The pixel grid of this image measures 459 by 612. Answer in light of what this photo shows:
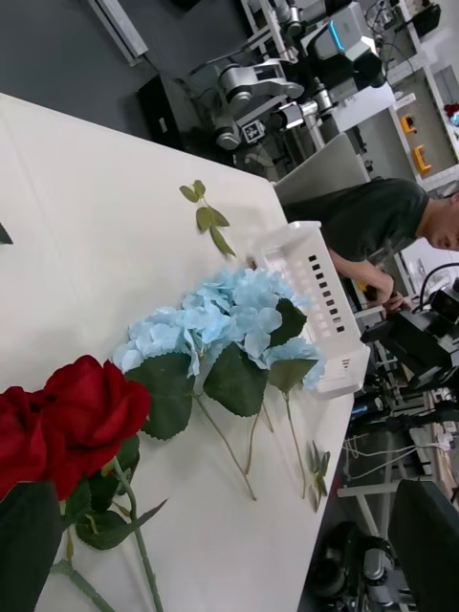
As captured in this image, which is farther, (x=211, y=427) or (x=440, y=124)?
(x=440, y=124)

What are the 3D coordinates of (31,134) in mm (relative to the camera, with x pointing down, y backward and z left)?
(-182, -393, 208)

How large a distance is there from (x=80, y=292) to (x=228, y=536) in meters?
0.336

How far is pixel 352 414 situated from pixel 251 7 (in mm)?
5810

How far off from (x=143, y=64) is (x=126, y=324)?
2522mm

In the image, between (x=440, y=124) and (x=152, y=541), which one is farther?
(x=440, y=124)

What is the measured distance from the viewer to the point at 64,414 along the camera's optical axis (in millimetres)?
264

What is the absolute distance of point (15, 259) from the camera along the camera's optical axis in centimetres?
33.1

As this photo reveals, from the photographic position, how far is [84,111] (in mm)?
1717

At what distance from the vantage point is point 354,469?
3049 millimetres

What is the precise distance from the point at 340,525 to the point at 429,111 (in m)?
5.073

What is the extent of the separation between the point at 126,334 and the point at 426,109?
19.204ft

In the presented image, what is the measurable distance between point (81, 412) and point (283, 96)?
2383 millimetres

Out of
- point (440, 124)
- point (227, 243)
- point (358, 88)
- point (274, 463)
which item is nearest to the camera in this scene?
point (274, 463)

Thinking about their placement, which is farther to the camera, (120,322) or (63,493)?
(120,322)

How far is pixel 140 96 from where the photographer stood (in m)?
2.153

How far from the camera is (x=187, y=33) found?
127.94 inches

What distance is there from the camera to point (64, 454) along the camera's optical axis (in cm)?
25.3

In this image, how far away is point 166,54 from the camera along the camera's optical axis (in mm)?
2722

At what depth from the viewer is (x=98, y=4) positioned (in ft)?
6.716

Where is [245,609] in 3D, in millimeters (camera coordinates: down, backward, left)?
(355, -433, -21)

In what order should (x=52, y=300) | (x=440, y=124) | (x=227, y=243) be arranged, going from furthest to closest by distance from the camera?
(x=440, y=124)
(x=227, y=243)
(x=52, y=300)

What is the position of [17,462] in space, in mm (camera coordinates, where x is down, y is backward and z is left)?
(93, -222, 125)
